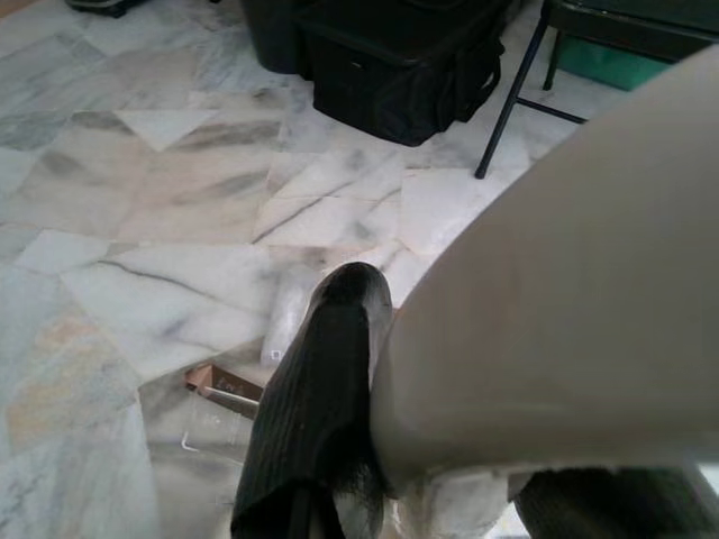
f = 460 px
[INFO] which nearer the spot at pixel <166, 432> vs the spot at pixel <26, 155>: The spot at pixel <166, 432>
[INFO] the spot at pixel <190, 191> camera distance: 101.4 centimetres
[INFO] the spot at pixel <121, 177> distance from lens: 104.8 centimetres
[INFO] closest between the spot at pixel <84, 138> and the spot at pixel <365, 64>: The spot at pixel <365, 64>
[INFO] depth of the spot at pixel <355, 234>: 92.8 centimetres
